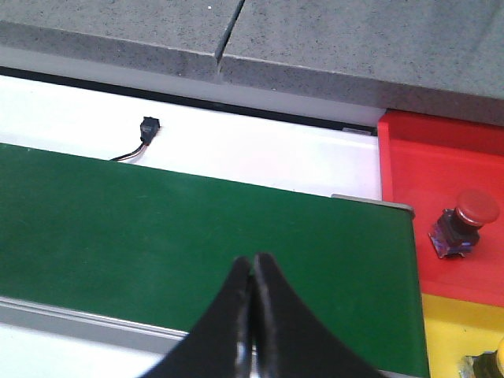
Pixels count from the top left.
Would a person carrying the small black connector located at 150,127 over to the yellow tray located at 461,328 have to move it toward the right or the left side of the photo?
right
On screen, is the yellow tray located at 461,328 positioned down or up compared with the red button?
down
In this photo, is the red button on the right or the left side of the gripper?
right
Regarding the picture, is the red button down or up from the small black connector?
down
